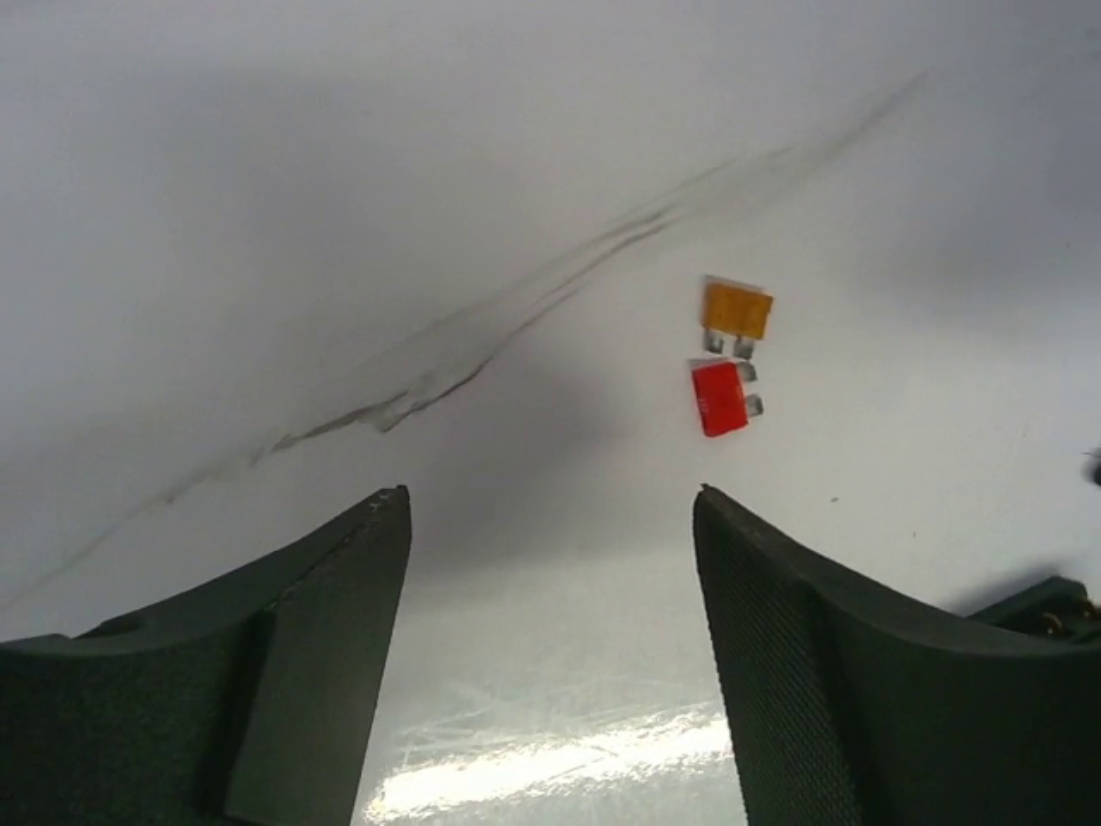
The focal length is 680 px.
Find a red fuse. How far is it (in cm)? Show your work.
Location: (725, 405)
Edge pixels: (720, 362), (735, 429)
Size in the image = √((735 − 720)² + (429 − 362)²) = 69 px
Actual size ≈ 1.9 cm
Depth = focal length × actual size ÷ size in the image = 680 × 1.9 ÷ 69 = 18.7 cm
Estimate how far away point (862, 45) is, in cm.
20.0
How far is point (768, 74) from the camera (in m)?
0.191
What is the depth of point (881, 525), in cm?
20.2
